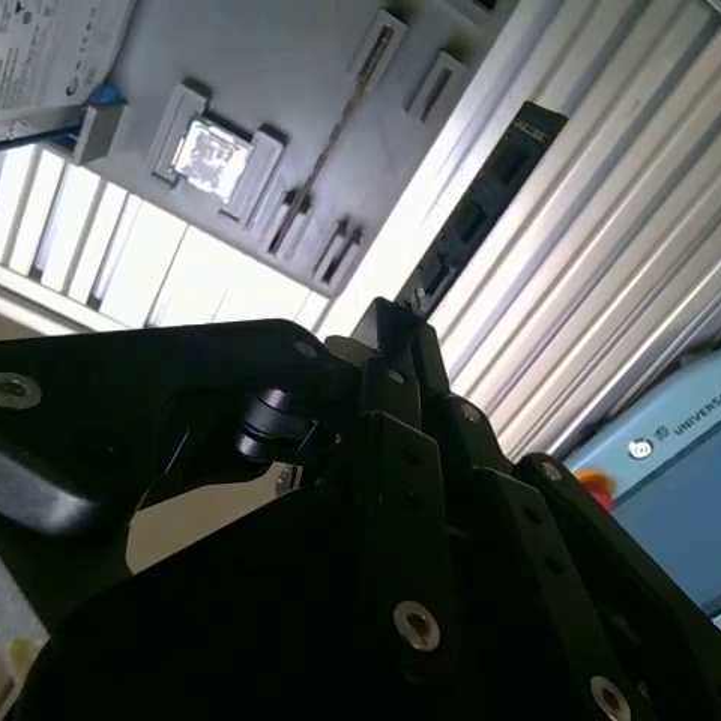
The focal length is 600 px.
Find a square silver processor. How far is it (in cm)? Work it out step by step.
Location: (212, 156)
Edge pixels: (181, 143), (242, 174)
Span in pixels = √((242 − 181)² + (174 − 143)²) = 68 px
True span ≈ 3.7 cm
Distance from the camera = focal length × true span ÷ span in pixels = 600 × 3.7 ÷ 68 = 32.6 cm
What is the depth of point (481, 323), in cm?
40.0
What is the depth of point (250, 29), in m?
0.311
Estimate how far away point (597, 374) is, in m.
0.416
